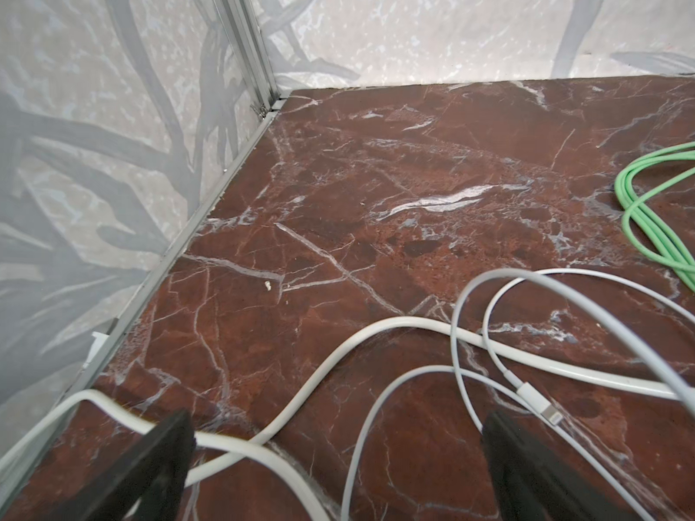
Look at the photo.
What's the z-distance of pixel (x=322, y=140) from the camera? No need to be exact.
Approximately 33 centimetres.

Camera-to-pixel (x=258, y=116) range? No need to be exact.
The camera is 46 centimetres from pixel (x=258, y=116).

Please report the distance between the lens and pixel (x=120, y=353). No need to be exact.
22 centimetres from the camera.

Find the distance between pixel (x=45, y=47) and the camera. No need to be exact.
Somewhere near 22 centimetres.

